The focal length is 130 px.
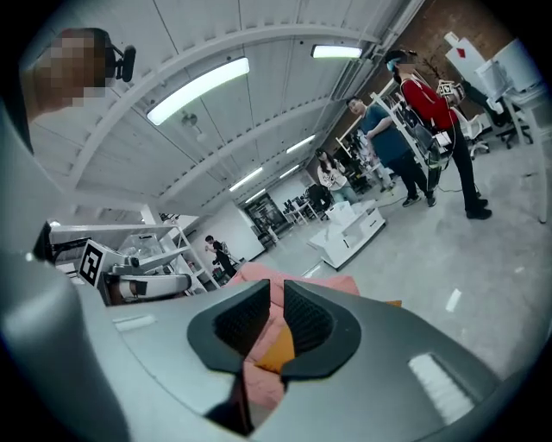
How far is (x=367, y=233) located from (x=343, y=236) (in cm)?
38.2

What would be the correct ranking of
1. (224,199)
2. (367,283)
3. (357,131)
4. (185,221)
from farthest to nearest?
(224,199)
(185,221)
(357,131)
(367,283)

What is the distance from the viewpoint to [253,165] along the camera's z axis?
424.1 cm

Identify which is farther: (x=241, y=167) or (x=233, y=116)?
(x=241, y=167)

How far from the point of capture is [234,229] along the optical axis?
195.62 inches

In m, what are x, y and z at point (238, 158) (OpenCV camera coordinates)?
(-1.030, -1.559, 3.317)

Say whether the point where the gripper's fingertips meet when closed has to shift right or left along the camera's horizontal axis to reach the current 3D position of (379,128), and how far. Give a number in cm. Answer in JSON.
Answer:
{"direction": "right", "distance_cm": 120.2}

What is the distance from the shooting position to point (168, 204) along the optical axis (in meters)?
2.696

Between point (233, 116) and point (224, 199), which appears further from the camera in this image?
point (224, 199)

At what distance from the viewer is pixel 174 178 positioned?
7.627 ft

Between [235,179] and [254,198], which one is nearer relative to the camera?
[235,179]

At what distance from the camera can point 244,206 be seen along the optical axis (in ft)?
17.044

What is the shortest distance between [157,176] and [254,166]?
9.931 ft

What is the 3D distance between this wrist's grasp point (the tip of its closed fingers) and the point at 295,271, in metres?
2.419

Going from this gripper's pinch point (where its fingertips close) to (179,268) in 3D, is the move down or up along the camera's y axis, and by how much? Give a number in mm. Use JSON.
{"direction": "down", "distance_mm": 871}

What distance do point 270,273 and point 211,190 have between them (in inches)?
154.38

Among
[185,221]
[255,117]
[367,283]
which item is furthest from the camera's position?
[185,221]

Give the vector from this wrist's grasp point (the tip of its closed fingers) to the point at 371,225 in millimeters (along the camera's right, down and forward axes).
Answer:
(1277, 83, 1409)

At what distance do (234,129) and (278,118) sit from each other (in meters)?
1.094

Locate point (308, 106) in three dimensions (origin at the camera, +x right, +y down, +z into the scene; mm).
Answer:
(813, -2761, 2689)

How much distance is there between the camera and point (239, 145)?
259.0cm

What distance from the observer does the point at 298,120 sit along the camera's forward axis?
10.588 ft

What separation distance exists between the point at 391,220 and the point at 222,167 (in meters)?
3.799

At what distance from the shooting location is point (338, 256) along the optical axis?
1466 millimetres

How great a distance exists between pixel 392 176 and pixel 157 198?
596.5 cm

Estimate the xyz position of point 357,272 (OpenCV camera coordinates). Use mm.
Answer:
(906, 634, 1250)

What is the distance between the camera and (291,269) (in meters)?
2.465
